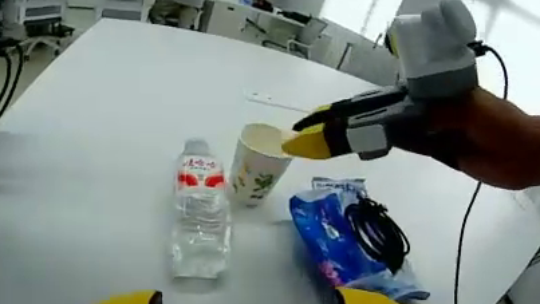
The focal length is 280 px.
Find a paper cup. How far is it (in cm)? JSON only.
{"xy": [260, 161], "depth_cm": 29.5}
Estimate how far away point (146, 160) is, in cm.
35.0
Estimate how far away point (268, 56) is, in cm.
99.9
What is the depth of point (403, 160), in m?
0.646
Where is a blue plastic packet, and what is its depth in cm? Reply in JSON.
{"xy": [316, 208], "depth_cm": 33.4}
